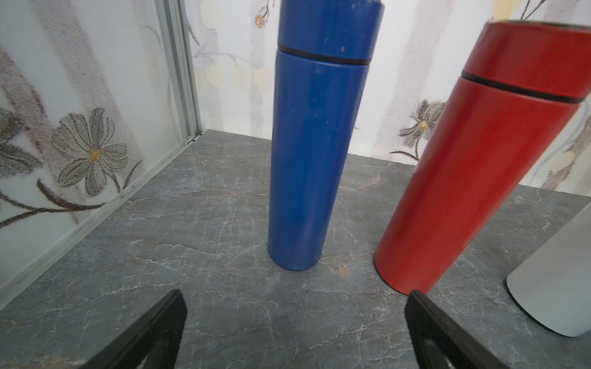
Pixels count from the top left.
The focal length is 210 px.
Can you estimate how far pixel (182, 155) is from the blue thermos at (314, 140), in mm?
~313 millimeters.
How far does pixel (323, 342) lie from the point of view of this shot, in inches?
~7.1 inches.
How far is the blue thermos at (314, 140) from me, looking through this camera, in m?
~0.137 meters.
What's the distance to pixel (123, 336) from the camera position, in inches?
~2.6 inches.
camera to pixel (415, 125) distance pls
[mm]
~433 millimeters.
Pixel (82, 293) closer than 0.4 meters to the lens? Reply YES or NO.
YES.
